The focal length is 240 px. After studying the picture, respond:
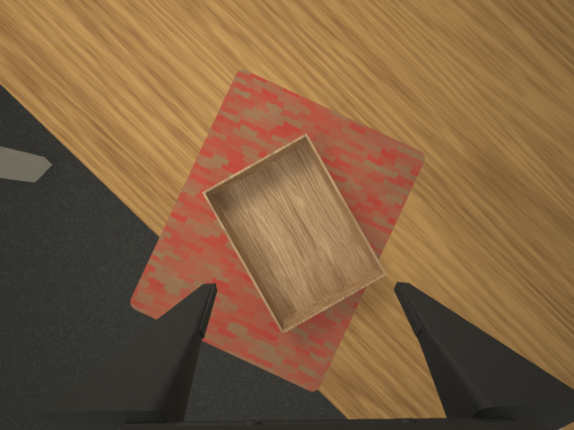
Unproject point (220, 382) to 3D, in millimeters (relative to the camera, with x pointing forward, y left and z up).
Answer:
(1287, 363, -908)

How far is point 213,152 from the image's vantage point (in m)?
0.373

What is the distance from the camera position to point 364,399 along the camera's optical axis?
371mm

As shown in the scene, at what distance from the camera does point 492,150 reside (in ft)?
1.222

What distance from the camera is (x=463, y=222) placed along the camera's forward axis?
1.221 feet

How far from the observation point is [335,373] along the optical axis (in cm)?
37.1

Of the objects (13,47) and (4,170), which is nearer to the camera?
(13,47)

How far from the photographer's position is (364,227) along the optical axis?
0.372 meters

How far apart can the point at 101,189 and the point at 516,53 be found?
165.5 cm

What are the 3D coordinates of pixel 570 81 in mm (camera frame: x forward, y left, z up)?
(373, -447, 210)

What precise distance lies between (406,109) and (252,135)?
0.246 metres

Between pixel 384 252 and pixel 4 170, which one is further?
pixel 4 170

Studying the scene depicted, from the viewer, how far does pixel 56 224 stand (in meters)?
1.292

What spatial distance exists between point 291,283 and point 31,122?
5.865ft

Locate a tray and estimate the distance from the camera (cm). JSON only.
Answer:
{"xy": [294, 233], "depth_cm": 36.9}

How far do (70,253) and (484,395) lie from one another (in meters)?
1.747

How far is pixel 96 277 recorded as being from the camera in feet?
4.233
